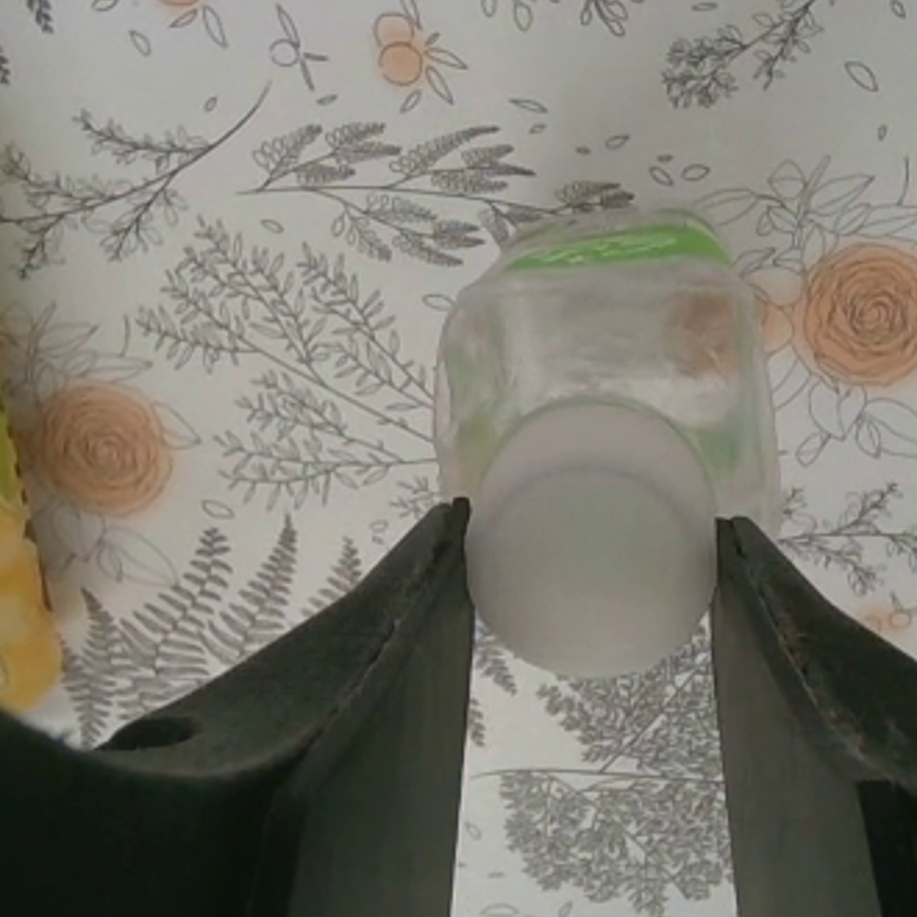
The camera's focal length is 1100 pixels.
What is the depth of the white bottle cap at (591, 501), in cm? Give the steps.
Real span ~ 3.6 cm
Endpoints: (591, 404), (591, 676)
Span in pixels = 676 - 404 = 272 px
Depth = focal length * real span / span in pixels = 1100 * 3.6 / 272 = 14.6 cm
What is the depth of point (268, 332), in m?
0.30
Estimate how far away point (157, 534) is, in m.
0.31
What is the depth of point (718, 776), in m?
0.33
